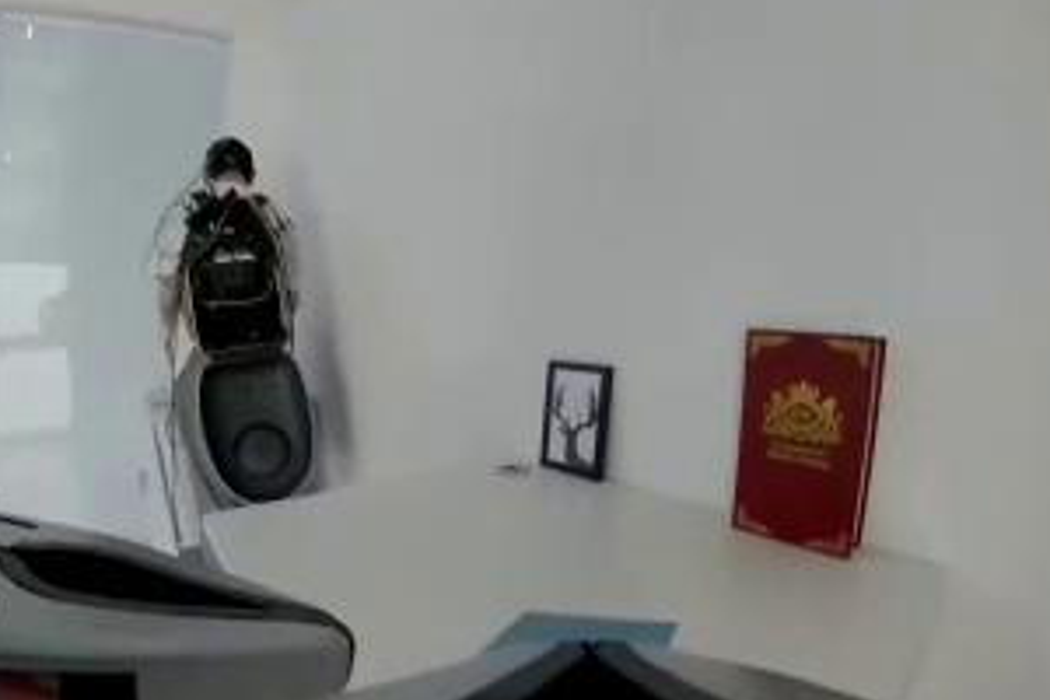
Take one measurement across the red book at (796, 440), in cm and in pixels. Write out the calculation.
Actual size ≈ 16.9 cm
Opposite edges: (738, 435), (871, 447)
Apparent size = √((871 - 738)² + (447 - 435)²) = 134 px
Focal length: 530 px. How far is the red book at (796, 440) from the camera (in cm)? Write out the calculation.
Distance from the camera = focal length × actual size / apparent size = 530 × 16.9 / 134 = 66.8 cm
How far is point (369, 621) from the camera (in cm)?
44.9
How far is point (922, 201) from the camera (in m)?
0.55
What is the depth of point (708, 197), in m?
0.74
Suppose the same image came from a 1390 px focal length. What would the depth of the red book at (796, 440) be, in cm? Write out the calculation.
Distance from the camera = focal length × actual size / apparent size = 1390 × 16.9 / 134 = 175.3 cm
